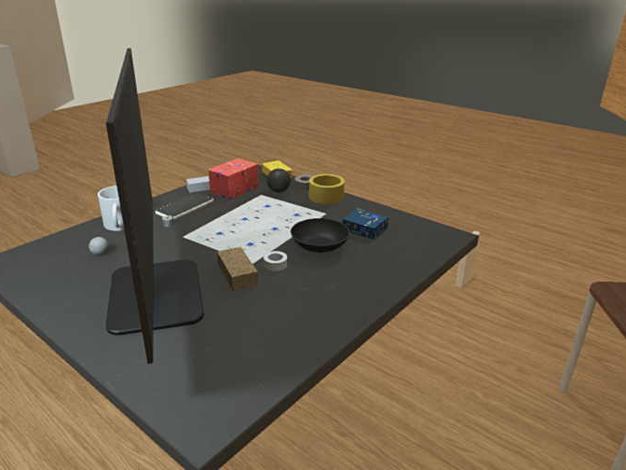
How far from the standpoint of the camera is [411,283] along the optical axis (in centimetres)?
104.8

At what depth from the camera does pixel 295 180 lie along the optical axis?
1.474 meters

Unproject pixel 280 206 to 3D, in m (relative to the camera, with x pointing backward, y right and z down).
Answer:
(-1.360, -0.085, -0.075)

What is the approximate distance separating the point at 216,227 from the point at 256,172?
26.5 cm

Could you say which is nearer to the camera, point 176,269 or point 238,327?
point 238,327

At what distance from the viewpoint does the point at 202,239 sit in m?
1.195

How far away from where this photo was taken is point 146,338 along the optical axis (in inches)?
27.60

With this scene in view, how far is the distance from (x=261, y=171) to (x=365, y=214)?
0.459 meters

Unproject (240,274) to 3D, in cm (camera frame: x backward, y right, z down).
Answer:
(-100.3, -14.0, 7.7)

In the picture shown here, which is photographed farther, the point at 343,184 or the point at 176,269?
the point at 343,184

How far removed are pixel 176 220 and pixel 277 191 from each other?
29.2cm

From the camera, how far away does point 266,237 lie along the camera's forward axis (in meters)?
1.209

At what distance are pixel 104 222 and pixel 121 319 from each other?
40.0 centimetres

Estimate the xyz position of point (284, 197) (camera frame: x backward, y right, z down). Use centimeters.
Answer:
(-141.4, -7.8, -10.3)

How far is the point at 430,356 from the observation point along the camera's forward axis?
2.094 meters

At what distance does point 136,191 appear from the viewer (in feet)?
2.493

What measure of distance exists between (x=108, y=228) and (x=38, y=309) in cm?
32.2

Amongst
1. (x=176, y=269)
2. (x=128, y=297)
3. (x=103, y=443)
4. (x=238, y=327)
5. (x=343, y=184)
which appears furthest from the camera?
(x=103, y=443)

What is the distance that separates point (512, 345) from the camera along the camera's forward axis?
7.106ft

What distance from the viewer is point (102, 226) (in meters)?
1.246

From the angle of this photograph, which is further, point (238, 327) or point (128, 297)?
point (128, 297)

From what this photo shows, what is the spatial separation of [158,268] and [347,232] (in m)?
0.416

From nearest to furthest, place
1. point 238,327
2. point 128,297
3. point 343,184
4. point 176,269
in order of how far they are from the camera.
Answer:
point 238,327 < point 128,297 < point 176,269 < point 343,184
